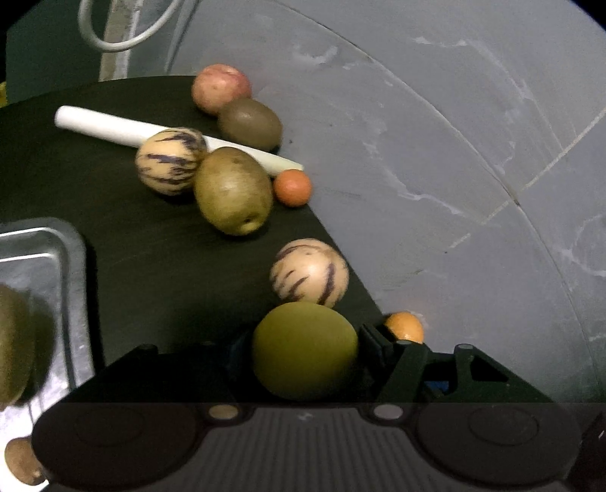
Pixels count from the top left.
Pushing the green fruit @ 303,344 away from the white tube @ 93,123: left or right, camera view?
[a] left [b] right
[b] right
Rejecting the object shown higher in the frame, which of the white tube or the green fruit @ 303,344 would be chosen?
[a] the white tube [b] the green fruit
[b] the green fruit
Swinging the camera left or right would put the white tube closer to the centre of view. Which is it?
[a] right [b] left
[b] left
If the image is read out row by row starting from the top, is the green fruit @ 303,344 reached after the white tube?
[a] no [b] yes
[b] yes
